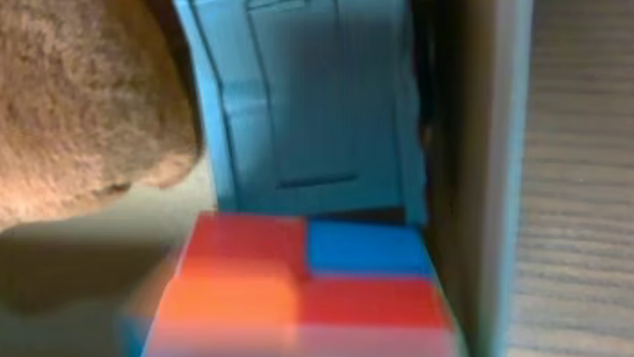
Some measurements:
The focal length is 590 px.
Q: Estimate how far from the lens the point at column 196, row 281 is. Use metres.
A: 0.092 m
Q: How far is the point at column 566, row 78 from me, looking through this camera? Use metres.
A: 0.188 m
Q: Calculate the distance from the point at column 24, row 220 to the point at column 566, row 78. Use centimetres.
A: 16.0 cm
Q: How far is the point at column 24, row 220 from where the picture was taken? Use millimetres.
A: 130 mm
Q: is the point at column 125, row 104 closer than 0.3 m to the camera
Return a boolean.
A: True
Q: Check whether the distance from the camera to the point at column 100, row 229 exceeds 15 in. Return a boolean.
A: False
